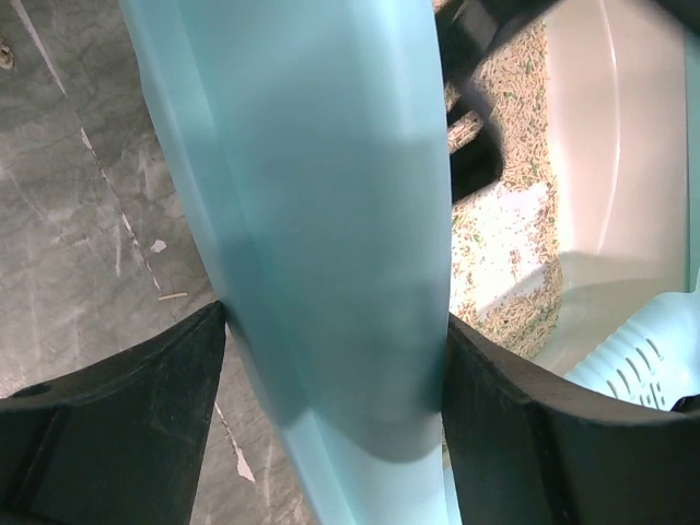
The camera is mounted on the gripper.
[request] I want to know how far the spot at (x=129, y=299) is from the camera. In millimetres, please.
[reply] 207
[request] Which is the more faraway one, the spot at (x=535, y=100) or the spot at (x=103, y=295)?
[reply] spot at (x=535, y=100)
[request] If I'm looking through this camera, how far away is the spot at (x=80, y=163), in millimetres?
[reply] 189
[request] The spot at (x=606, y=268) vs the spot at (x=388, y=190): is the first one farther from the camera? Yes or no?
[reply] Yes.
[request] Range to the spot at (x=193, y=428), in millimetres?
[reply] 115
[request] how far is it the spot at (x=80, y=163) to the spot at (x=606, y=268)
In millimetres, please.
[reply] 376
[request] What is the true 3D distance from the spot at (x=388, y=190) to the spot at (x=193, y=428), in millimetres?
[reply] 82
